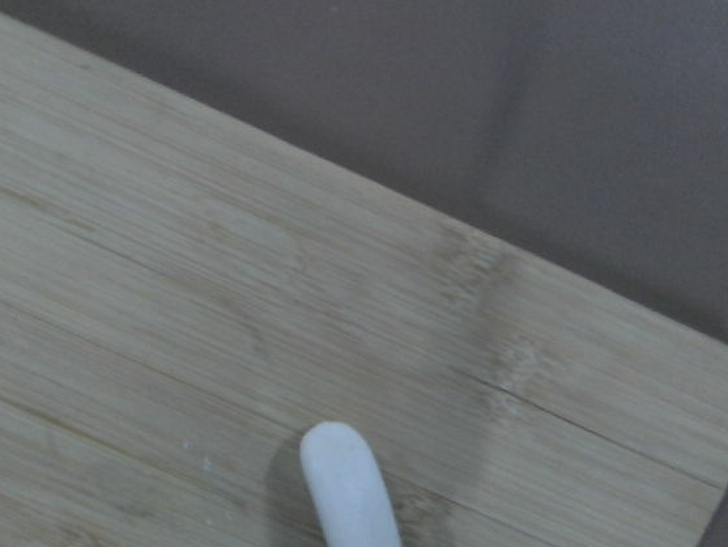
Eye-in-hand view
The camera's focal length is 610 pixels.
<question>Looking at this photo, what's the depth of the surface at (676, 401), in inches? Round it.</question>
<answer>6 in.</answer>
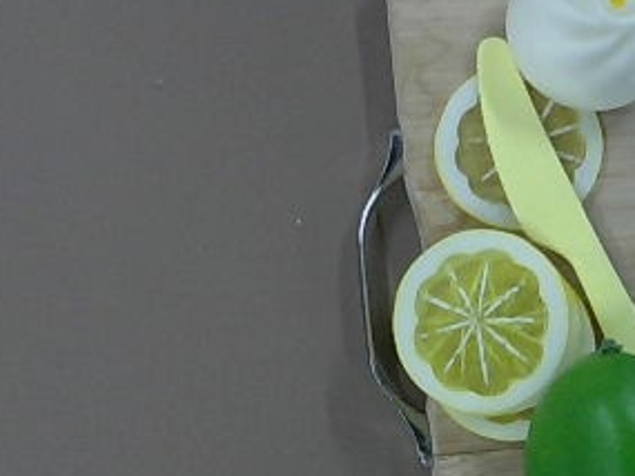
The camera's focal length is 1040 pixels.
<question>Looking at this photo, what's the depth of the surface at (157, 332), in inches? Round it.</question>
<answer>14 in.</answer>
